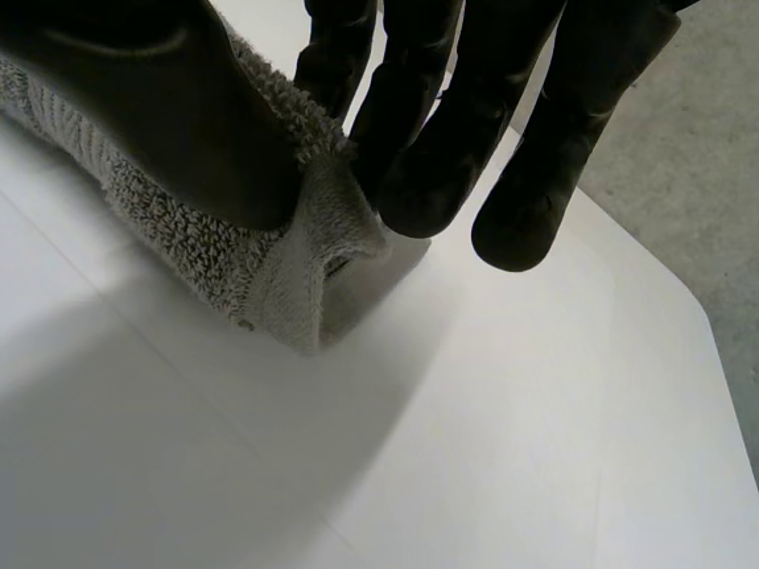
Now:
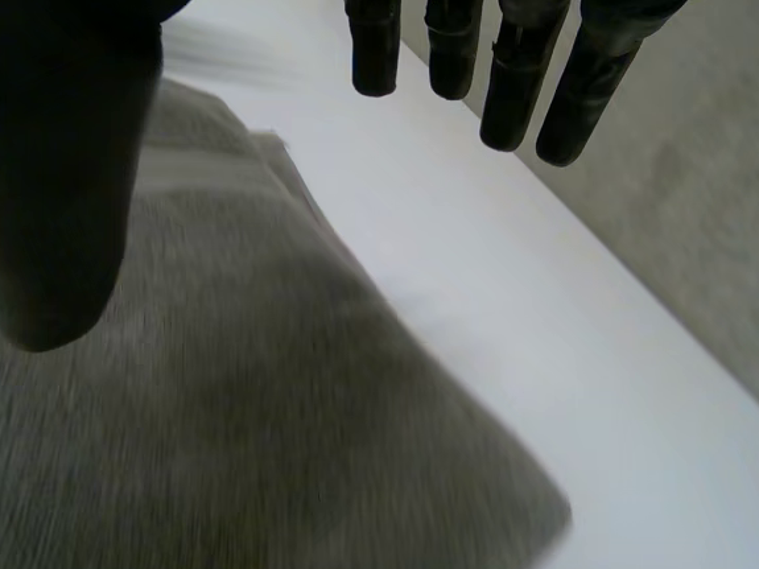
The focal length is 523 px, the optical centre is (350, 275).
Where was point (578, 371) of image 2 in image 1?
out of view
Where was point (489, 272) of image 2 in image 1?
out of view
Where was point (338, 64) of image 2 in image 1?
out of view
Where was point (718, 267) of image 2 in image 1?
out of view
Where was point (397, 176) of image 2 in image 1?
out of view
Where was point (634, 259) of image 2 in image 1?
out of view
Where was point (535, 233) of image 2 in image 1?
out of view
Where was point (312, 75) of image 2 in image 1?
out of view
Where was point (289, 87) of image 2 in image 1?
out of view
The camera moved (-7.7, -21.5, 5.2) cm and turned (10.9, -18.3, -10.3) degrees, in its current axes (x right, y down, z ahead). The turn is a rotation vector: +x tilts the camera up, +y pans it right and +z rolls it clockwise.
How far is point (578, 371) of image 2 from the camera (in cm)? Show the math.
Same point in image 1: out of view, so can't triangulate
Estimated depth ~ 38.3 cm
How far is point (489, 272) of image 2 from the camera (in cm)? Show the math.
Same point in image 1: out of view, so can't triangulate
Estimated depth ~ 41.7 cm
